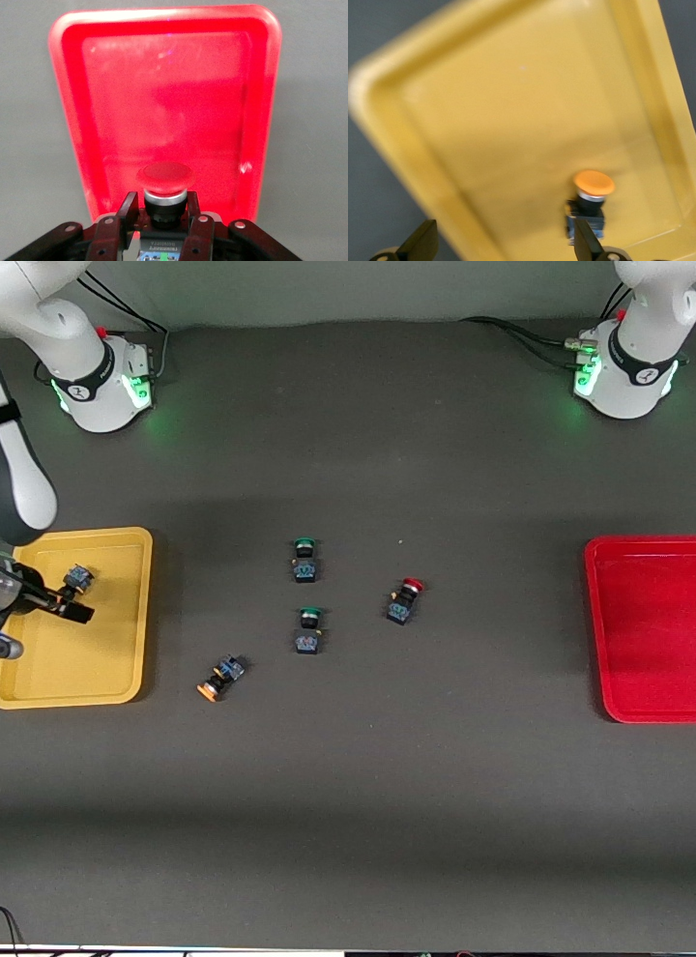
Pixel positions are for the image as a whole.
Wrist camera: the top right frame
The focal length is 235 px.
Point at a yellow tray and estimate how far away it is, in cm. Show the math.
Position in the image: (521, 120)
Endpoints: (390, 166), (689, 111)
Size in the image = sqrt((689 - 390)^2 + (166 - 111)^2) = 304 px
True size ≈ 27.6 cm
Distance from the camera = focal length * true size / size in the image = 235 * 27.6 / 304 = 21.3 cm
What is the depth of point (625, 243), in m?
0.28
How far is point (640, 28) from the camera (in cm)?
18.3
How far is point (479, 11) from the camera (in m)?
0.18
